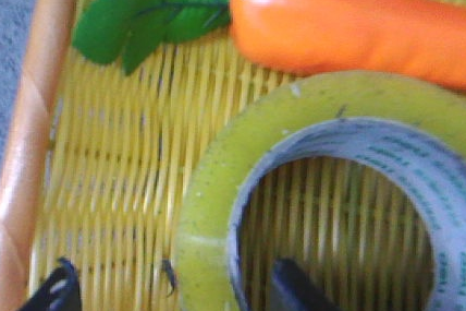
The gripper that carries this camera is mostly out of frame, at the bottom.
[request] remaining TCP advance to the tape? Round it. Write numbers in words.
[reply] Five centimetres
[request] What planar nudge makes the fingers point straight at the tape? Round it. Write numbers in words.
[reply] Right seven centimetres, up two centimetres
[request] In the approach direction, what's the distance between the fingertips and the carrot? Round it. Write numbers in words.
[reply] Nine centimetres
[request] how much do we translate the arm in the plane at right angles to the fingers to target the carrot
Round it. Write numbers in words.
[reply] Right five centimetres, up five centimetres
